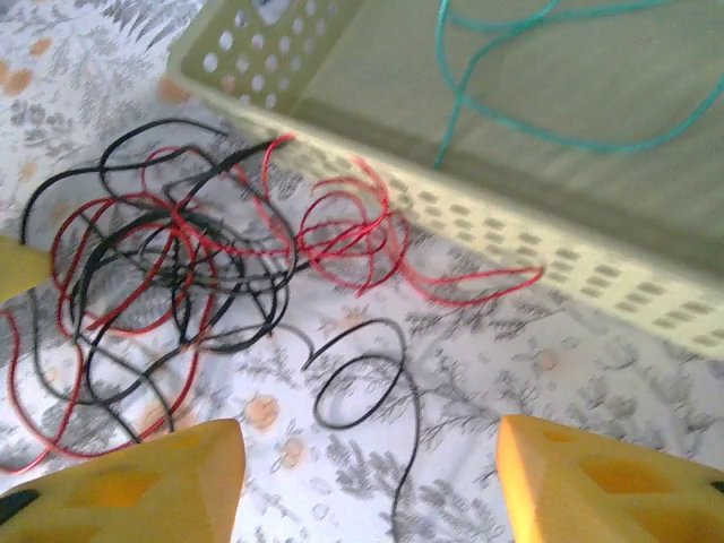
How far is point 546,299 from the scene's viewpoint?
0.701 ft

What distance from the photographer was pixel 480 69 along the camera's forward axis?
261 millimetres

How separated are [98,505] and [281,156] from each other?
0.212m

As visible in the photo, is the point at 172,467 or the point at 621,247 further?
the point at 621,247

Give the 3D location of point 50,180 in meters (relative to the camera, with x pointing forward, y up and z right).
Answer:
(0.326, 0.068, -0.235)

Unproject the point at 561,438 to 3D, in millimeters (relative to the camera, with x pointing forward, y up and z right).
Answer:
(78, -30, 35)

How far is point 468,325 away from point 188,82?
179mm

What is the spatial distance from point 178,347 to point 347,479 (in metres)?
0.122

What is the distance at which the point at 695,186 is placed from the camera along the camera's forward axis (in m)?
0.210

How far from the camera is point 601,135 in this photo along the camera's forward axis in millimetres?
229

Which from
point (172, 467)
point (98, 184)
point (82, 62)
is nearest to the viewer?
point (172, 467)

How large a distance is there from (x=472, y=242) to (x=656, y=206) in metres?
0.091

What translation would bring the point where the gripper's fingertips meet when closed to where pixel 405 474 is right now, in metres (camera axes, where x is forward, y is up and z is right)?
(0.111, -0.059, 0.017)

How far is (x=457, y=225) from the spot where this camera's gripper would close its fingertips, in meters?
0.127

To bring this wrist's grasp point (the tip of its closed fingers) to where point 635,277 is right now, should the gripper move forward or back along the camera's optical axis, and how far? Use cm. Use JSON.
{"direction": "forward", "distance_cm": 5.5}

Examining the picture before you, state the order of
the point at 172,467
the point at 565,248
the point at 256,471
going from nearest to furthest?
the point at 172,467, the point at 565,248, the point at 256,471

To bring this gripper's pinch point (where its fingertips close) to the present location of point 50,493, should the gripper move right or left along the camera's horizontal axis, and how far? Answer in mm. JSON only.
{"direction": "left", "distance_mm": 47}

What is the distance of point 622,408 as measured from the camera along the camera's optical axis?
19.1cm

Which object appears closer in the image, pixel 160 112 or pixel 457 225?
pixel 457 225

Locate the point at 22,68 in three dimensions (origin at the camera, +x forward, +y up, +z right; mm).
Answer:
(389, 180, -305)

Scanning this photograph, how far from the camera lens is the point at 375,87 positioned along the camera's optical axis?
0.277 metres

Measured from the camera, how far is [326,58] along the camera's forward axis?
0.962 ft

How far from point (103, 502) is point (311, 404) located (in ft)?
0.528

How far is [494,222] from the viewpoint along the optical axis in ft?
0.559

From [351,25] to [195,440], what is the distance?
295 mm

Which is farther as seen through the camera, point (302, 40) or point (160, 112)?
point (160, 112)

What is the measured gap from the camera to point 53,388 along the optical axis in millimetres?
271
